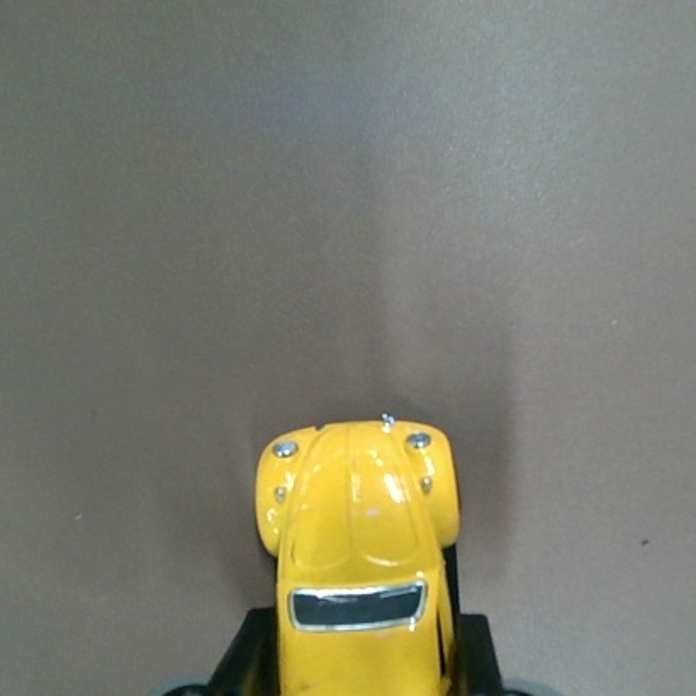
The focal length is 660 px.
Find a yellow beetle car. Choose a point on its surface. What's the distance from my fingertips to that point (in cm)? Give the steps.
Where the fingertips would meet: pixel (371, 649), depth ≈ 16.4 cm
Yellow beetle car: pixel (357, 594), depth ≈ 13.4 cm
Ahead = object depth - fingertip depth = 13.4 - 16.4 = -3.0 cm
Right of the fingertips ≈ -0.1 cm
Down from the fingertips ≈ -2.2 cm
Total distance = sqrt(ahead^2 + right^2 + down^2) = sqrt((-3.0)^2 + (-0.1)^2 + (-2.2)^2) = 3.7 cm
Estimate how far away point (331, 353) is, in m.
0.164
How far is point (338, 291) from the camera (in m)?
0.163
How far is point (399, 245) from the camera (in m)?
0.163
